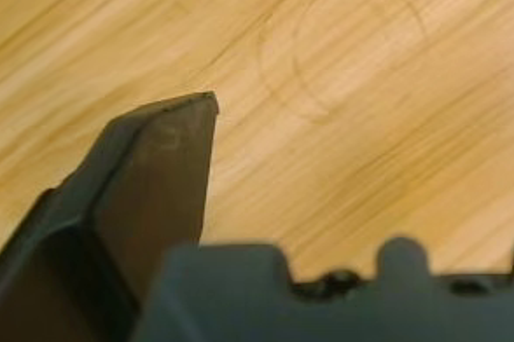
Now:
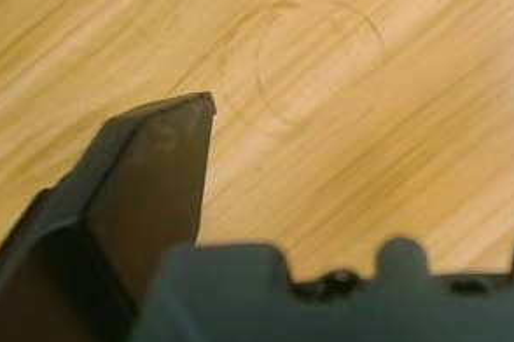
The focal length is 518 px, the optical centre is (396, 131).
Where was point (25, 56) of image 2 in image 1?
[59, 23]
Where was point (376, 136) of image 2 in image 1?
[413, 124]
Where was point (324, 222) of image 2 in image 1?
[355, 208]
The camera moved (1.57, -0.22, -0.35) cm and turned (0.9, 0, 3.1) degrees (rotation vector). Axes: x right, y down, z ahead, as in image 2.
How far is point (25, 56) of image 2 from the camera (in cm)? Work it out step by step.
In image 1: (59, 23)
Lens distortion: small
Without the rotation = (59, 23) rotated by (-0.9, 0, -3.1) degrees = (55, 50)
Disparity in x = 55 - 25 = 30 px
Pixels from centre = 55 - 396 = -341 px
Depth = (focal length * move right - pixels from centre * move ahead) / disparity = (518 * 1.57 - (-341) * (-0.35)) / 30 = (813.26 - 119.35) / 30 = 693.91 / 30 = 23.1 cm
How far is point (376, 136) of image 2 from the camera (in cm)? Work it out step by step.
In image 1: (413, 124)
Lens distortion: small
Without the rotation = (413, 124) rotated by (-0.9, 0, -3.1) degrees = (413, 131)
Disparity in x = 413 - 376 = 37 px
Pixels from centre = 413 - 396 = 17 px
Depth = (focal length * move right - pixels from centre * move ahead) / disparity = (518 * 1.57 - 17 * (-0.35)) / 37 = (813.26 - (-5.95)) / 37 = 819.21 / 37 = 22.1 cm
